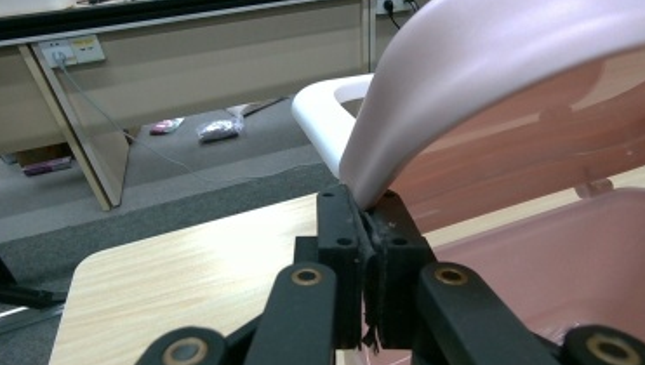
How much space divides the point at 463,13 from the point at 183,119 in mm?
2358

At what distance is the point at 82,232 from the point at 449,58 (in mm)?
1685

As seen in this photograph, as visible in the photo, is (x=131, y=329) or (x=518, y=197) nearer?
(x=518, y=197)

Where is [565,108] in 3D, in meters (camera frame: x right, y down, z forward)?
(0.110, -0.033, 0.170)

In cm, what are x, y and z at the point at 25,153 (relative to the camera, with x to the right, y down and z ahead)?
(-144.3, -13.9, 182.7)

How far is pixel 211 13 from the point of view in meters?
0.948

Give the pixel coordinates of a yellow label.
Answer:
[84,42]

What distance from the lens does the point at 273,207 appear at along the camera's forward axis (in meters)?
0.453

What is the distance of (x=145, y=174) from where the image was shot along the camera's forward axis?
1.761 metres

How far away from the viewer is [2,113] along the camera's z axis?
1.265m

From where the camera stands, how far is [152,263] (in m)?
0.392

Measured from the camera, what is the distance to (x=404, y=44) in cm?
8.5

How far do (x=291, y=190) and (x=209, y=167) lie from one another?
45.6 centimetres

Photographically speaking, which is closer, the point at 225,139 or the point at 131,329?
the point at 131,329

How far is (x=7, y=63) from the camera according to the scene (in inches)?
47.00

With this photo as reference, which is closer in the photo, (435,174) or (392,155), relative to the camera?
(392,155)

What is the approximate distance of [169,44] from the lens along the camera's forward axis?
4.341ft

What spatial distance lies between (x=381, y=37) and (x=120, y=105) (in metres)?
1.034
